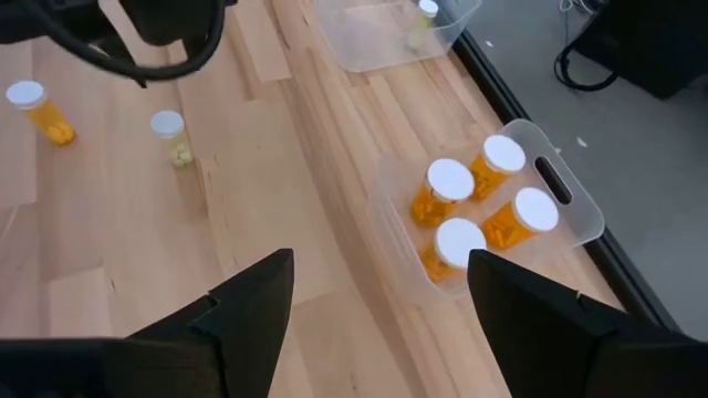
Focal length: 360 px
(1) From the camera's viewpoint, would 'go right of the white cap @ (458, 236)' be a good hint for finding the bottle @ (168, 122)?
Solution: no
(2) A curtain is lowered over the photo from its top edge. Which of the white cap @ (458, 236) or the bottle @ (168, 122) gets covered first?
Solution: the bottle
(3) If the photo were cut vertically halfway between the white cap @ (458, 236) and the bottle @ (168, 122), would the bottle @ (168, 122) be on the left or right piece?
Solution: left
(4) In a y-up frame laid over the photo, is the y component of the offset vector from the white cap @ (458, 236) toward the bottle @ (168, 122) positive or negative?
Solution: positive
